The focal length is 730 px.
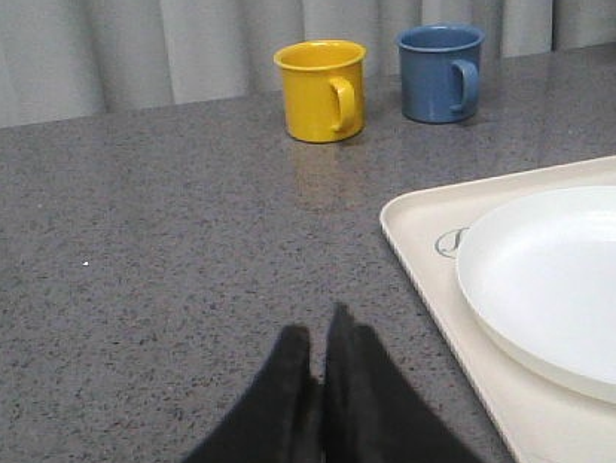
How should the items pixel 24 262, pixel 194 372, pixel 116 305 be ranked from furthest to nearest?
pixel 24 262, pixel 116 305, pixel 194 372

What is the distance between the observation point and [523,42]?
29.94 inches

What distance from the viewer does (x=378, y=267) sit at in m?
0.439

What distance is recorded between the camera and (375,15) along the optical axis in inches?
28.56

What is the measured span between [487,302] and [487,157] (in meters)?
0.201

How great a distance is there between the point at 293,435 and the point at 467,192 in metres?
0.425

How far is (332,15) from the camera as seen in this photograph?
71.1cm

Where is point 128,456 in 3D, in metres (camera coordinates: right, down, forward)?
(-0.078, 0.098, 0.327)

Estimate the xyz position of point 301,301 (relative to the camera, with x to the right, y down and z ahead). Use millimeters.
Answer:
(-4, 40, 415)

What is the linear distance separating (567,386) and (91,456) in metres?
0.214

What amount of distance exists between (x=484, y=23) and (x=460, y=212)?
1.147ft

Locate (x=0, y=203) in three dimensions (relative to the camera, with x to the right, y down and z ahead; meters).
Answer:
(-0.231, -0.022, 0.561)

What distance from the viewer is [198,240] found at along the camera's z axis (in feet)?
1.594

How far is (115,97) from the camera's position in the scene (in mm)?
727

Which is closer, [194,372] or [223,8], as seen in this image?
[194,372]

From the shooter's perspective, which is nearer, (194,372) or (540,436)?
(540,436)

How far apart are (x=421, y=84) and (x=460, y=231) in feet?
0.646

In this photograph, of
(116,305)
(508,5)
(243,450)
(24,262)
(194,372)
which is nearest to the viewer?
(243,450)

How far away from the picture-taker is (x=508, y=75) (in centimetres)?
71.9

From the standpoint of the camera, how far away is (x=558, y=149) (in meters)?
0.560

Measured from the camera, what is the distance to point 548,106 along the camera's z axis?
63.6cm

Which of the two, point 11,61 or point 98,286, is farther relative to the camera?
point 11,61
